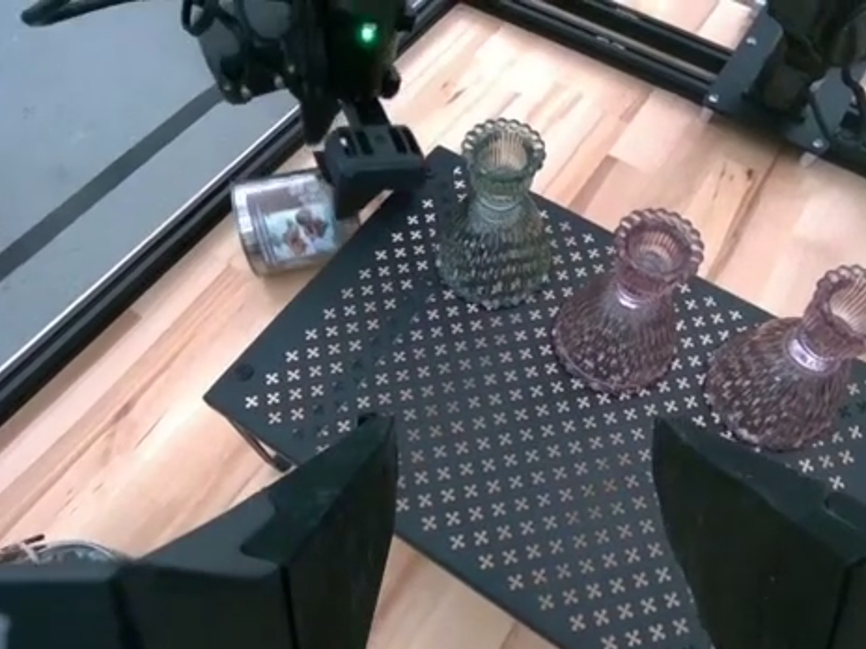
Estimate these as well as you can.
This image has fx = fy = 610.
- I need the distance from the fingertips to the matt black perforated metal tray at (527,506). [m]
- The gap from the gripper tips to the matt black perforated metal tray at (527,506) is around 0.193 m.
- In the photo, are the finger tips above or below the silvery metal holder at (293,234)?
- The finger tips appear below the silvery metal holder at (293,234) in the photo.
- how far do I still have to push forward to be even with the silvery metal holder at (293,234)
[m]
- Depth-wise, along the approach, the silvery metal holder at (293,234) lies in front of the fingers by 0.335 m.
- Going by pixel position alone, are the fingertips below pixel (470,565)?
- No.
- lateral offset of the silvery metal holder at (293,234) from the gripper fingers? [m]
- With respect to the gripper tips, the lateral displacement of the silvery metal holder at (293,234) is 0.141 m to the left.
